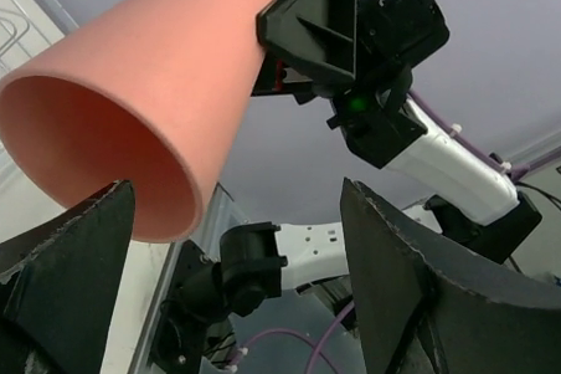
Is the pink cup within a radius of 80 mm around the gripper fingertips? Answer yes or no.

yes

